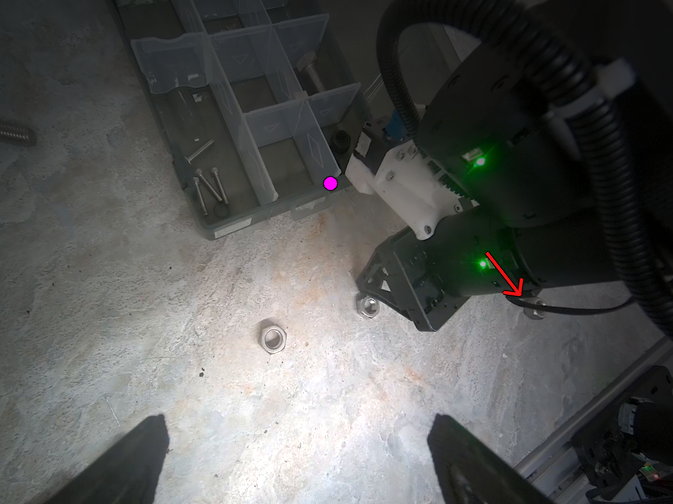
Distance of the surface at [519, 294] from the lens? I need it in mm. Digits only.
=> 191
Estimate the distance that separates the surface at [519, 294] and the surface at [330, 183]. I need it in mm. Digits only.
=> 165
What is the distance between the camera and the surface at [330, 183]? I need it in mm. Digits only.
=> 269
